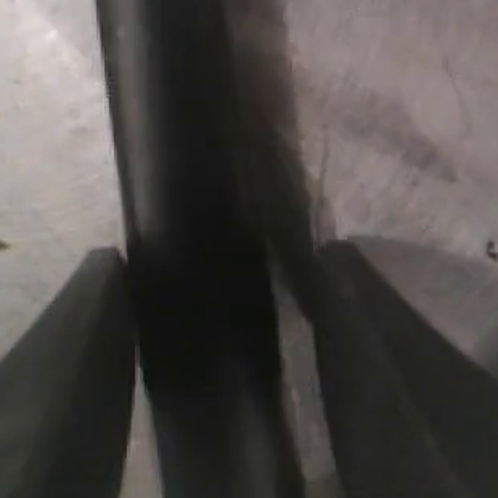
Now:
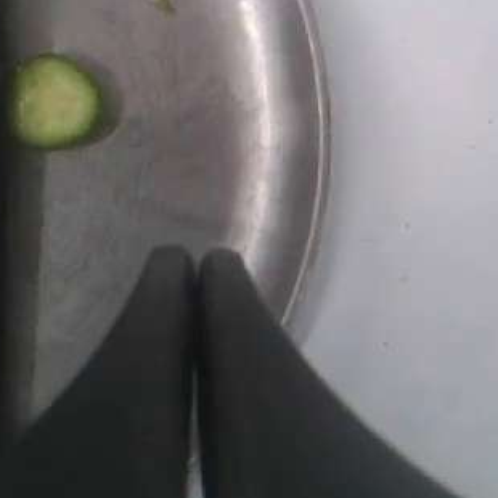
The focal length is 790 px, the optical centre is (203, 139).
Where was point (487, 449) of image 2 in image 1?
out of view
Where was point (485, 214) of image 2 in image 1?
out of view
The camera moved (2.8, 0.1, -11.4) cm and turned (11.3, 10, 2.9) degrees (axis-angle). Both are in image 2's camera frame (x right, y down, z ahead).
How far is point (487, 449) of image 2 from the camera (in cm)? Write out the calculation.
Same point in image 1: out of view, so can't triangulate
Depth by eye ≈ 25.4 cm
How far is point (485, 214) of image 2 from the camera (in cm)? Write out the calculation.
Same point in image 1: out of view, so can't triangulate
Depth by eye ≈ 26.1 cm
